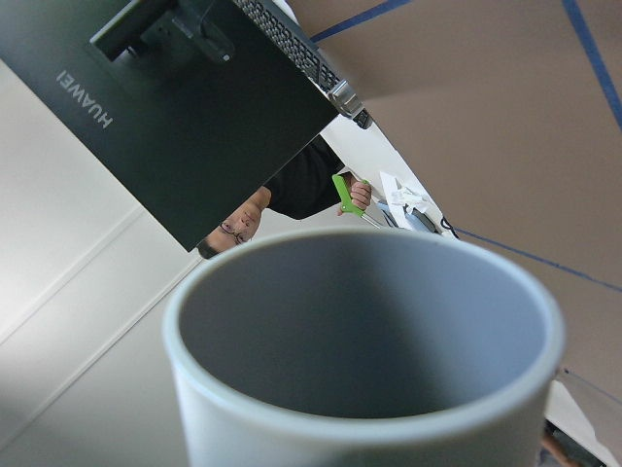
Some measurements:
For the spot at pixel (553, 178) and the spot at pixel (356, 100), which is farther from the camera?
Answer: Looking at the spot at pixel (553, 178) and the spot at pixel (356, 100), the one further back is the spot at pixel (356, 100).
Estimate how far from the lens the dark monitor seen at (176, 107) is.
Answer: From the lens, the dark monitor seen at (176, 107) is about 667 mm away.
